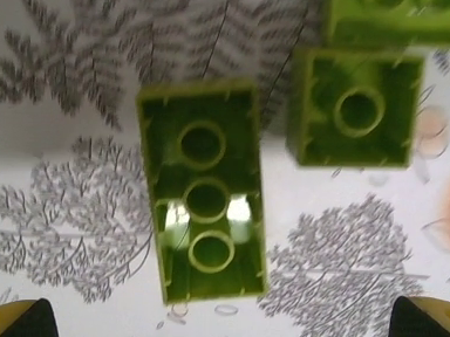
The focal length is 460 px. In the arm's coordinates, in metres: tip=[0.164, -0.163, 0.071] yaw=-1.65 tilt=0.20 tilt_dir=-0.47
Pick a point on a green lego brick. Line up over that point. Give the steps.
Green lego brick: at (198, 128)
Going straight down, the gripper lands at: (210, 235)
Offset right in the picture ≈ -0.003 m
Offset up in the picture ≈ 0.032 m
Picture right, in the arm's axes = (cos(yaw), sin(yaw)) = (cos(-1.65), sin(-1.65)) = (-0.079, -0.997)
Picture up, in the arm's axes = (-sin(yaw), cos(yaw)) = (0.997, -0.079)
Move = offset right · picture right + offset up · picture up = -0.003 · (-0.079, -0.997) + 0.032 · (0.997, -0.079) = (0.032, 0.000) m
Goal = tip + move = (0.164, -0.163) + (0.032, 0.000) = (0.196, -0.163) m
Distance to move = √(0.032² + 0.000²) = 0.032 m
Lined up already (within 0.02 m)? 0.032 ≥ 0.02, so no
